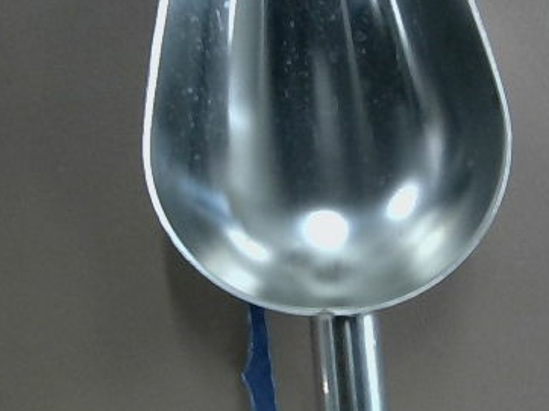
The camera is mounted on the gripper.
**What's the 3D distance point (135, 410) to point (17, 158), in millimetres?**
Approximately 91 millimetres

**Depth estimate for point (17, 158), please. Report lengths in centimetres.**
Approximately 23.6 centimetres

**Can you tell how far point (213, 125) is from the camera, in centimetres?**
Approximately 21.3 centimetres

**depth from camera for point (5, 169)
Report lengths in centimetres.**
Approximately 23.6 centimetres

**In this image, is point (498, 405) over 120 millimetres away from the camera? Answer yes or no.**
Yes

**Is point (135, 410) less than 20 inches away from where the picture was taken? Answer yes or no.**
Yes

